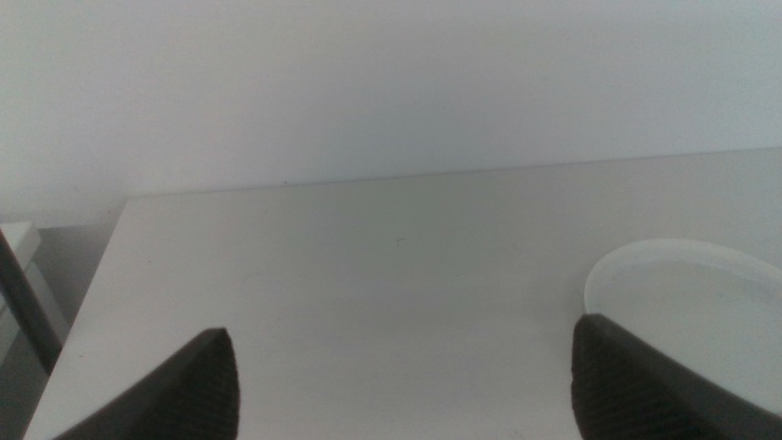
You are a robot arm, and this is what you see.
find the forward offset of the dark pole from the fingertips along the tool axis
(A) 26.0 centimeters (B) 13.1 centimeters
A
Is the dark pole positioned to the left or right of the gripper in this frame?
(A) right (B) left
B
